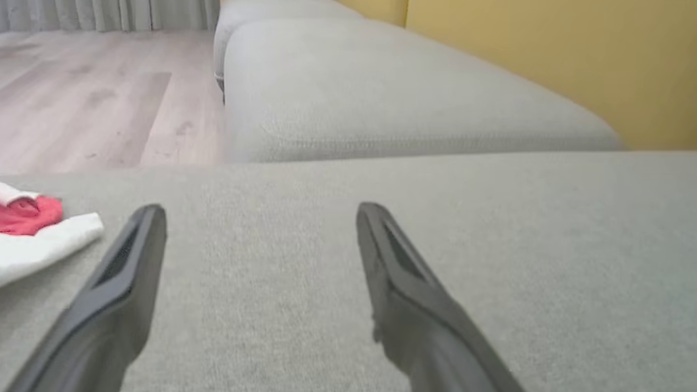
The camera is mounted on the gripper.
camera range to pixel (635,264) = 13.1 in
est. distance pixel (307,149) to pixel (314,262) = 13.9 in
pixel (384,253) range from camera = 3.6 in
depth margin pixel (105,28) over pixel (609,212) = 114.0 in
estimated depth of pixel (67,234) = 10.8 in
